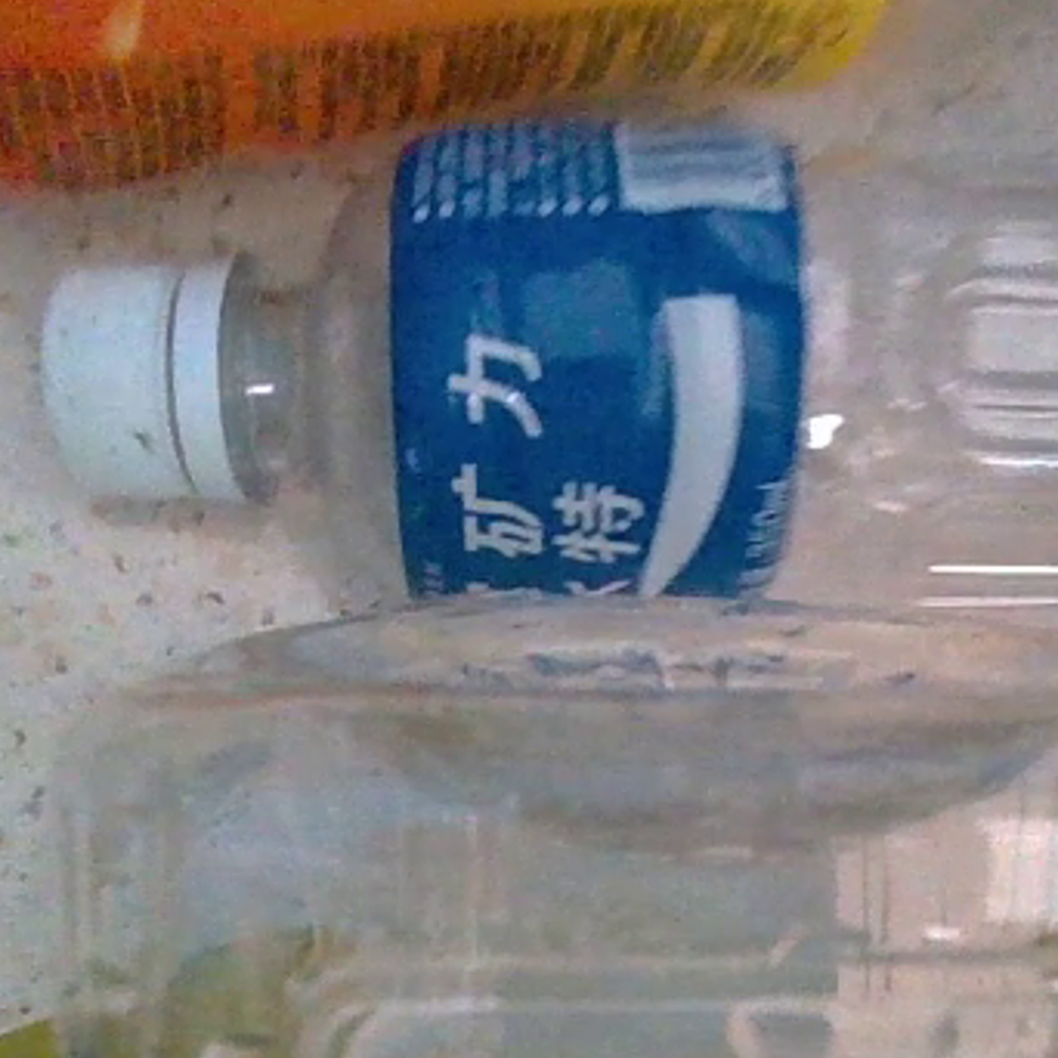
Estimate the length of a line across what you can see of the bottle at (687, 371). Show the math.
Physical span ≈ 5.6 cm
Opposite edges: (687, 593), (689, 126)
Span in pixels = sqrt((689 - 687)^2 + (593 - 126)^2) = 467 px
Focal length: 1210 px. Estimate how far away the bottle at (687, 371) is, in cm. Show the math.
Depth = focal length * physical span / span in pixels = 1210 * 5.6 / 467 = 14.5 cm
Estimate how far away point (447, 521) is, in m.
0.14
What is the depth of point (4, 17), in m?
0.12
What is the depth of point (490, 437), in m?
0.13
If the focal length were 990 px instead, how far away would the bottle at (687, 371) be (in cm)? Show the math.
Depth = focal length * physical span / span in pixels = 990 * 5.6 / 467 = 11.9 cm
